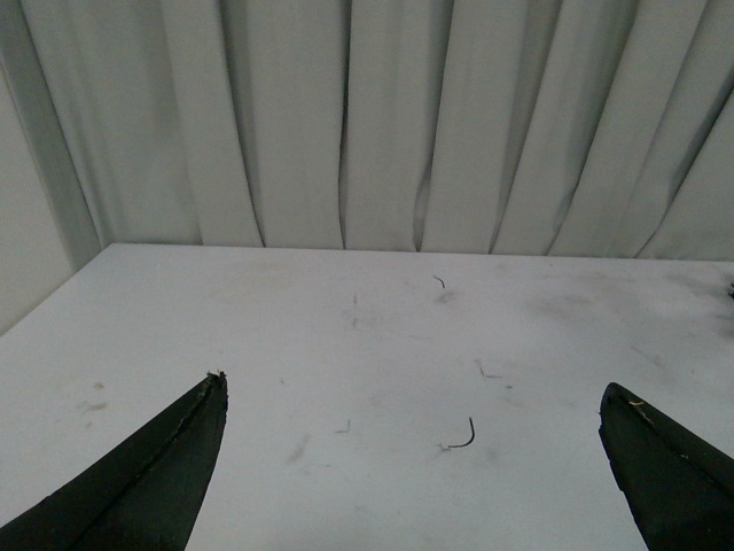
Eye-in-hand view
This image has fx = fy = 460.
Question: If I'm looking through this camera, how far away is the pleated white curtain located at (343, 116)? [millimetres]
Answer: about 579 millimetres

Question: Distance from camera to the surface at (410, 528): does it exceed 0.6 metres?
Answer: no

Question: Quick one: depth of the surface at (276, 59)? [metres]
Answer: about 0.534 metres

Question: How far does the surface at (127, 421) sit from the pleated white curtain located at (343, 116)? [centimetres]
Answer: about 42.0 centimetres

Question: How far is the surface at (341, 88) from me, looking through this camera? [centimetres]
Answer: about 55.3 centimetres

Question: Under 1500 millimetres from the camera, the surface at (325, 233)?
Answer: yes

